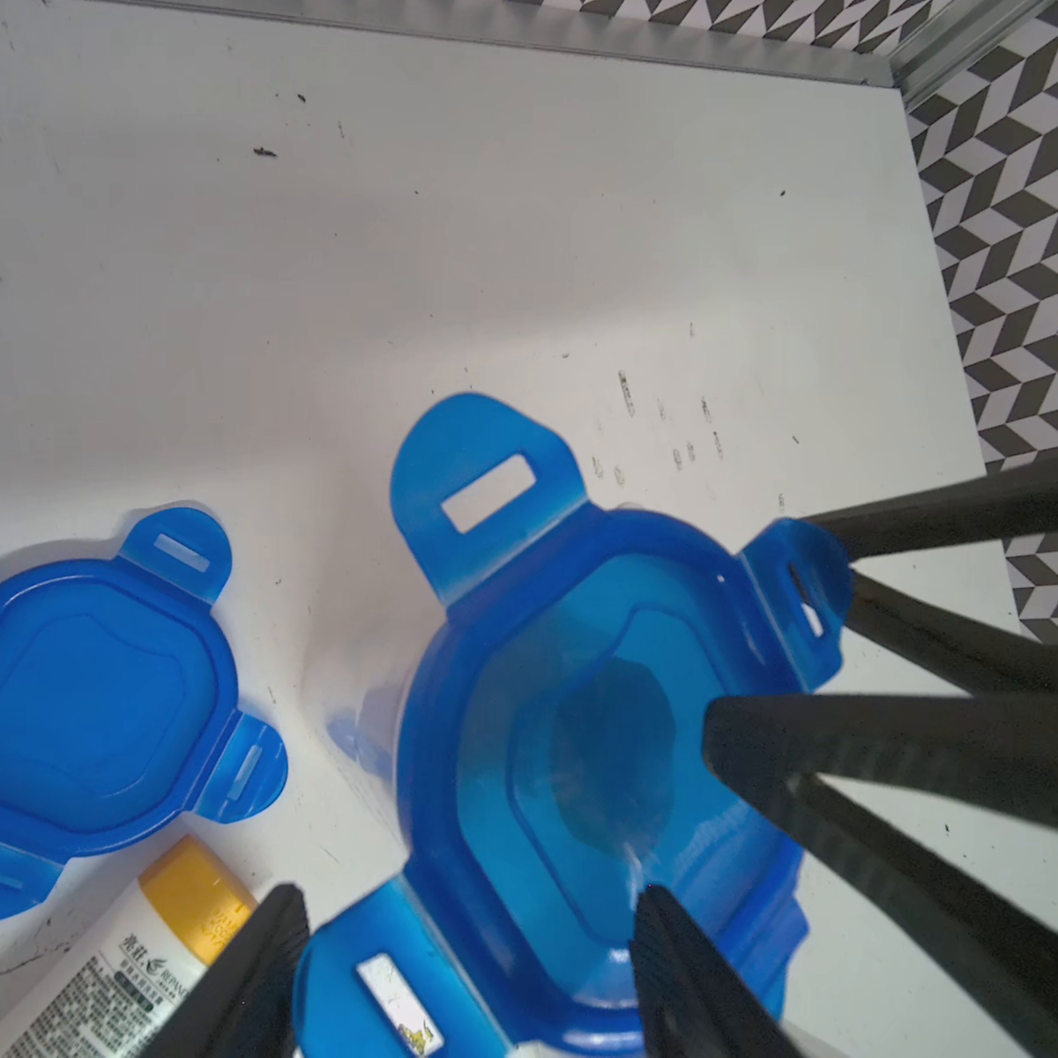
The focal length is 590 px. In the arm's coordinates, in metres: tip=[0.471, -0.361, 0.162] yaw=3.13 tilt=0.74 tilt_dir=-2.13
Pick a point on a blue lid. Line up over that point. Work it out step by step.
Blue lid: pixel (599, 761)
Spot straight below the gripper: (446, 902)
Gap right in the picture ≈ 0.029 m
Gap up in the picture ≈ 0.019 m
Picture right, in the arm's axes = (cos(yaw), sin(yaw)) = (cos(3.13), sin(3.13)) = (-1.000, 0.012)
Picture up, in the arm's axes = (-sin(yaw), cos(yaw)) = (-0.012, -1.000)
Move = gap right × picture right + gap up × picture up = 0.029 × (-1.000, 0.012) + 0.019 × (-0.012, -1.000) = (-0.029, -0.019) m
Target = tip + move = (0.471, -0.361) + (-0.029, -0.019) = (0.442, -0.380) m
Length of the move = √((-0.029)² + (-0.019)²) = 0.035 m
Lined up before moving (within 0.02 m)? 0.035 ≥ 0.02, so no
